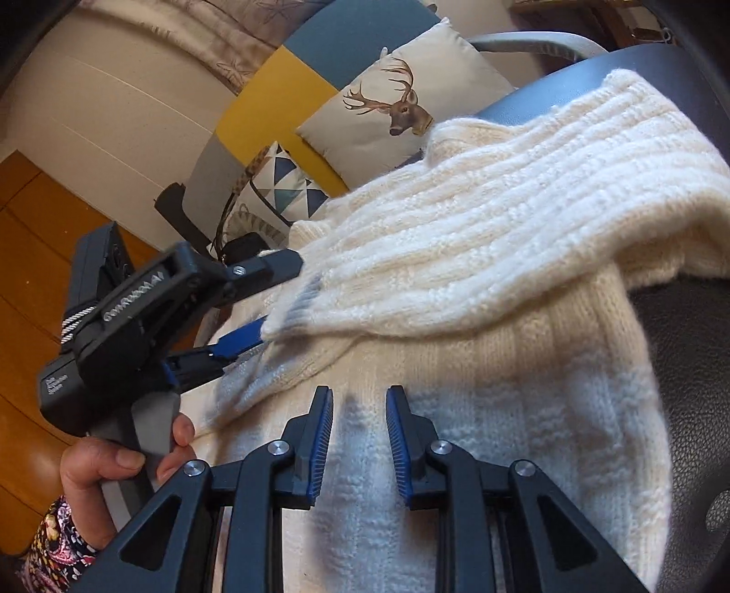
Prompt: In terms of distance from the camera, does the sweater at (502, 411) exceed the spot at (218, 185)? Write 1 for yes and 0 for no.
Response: 0

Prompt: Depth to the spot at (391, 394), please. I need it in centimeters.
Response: It's roughly 10.9 cm from the lens.

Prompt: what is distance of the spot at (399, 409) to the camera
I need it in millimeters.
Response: Somewhere near 98 mm.

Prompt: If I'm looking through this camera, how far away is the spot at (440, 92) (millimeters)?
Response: The camera is 436 mm from the spot at (440, 92).

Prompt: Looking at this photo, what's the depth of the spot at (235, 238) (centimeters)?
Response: It's about 81.0 cm away.

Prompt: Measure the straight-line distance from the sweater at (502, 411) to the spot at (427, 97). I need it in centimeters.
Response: That's roughly 63.2 cm.

